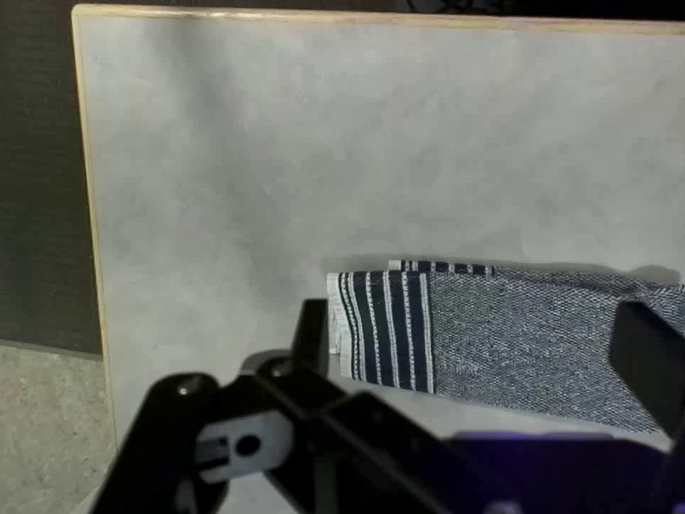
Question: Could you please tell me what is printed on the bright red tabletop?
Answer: The tabletop is pale grey, not red.

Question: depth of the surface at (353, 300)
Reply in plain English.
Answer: About 22.4 inches from the camera.

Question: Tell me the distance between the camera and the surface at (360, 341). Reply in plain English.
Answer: 23.0 inches or so.

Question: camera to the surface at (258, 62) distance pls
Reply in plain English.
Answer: That's 21.8 inches.

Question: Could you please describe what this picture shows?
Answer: A folded dark and white cloth with a striped end lies on a pale grey board with a wooden edge, with a black gripper in the foreground.

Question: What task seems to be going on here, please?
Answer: The gripper seems to be handling or folding a piece of cloth.

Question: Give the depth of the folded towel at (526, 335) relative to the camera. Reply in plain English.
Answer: That's 21.2 inches.

